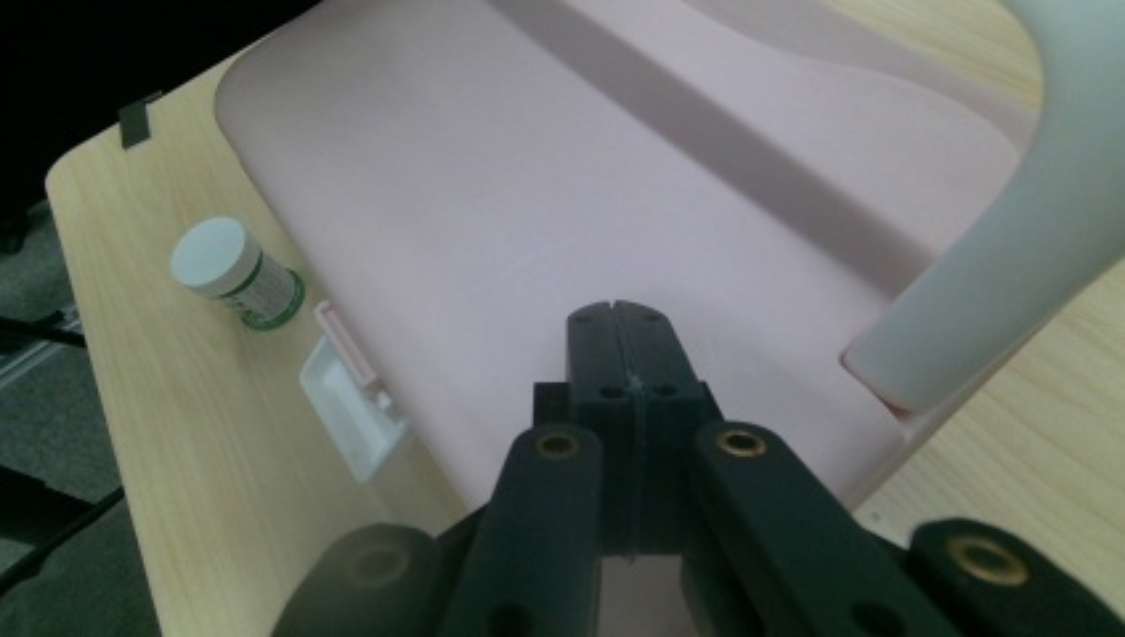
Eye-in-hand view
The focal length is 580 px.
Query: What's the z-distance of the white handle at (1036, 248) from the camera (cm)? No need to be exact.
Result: Its depth is about 7 cm.
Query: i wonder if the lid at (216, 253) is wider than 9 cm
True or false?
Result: false
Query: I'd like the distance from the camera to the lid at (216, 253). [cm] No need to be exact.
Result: Estimated at 28 cm.
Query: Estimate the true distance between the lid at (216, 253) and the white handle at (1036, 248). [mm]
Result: It's about 312 mm.
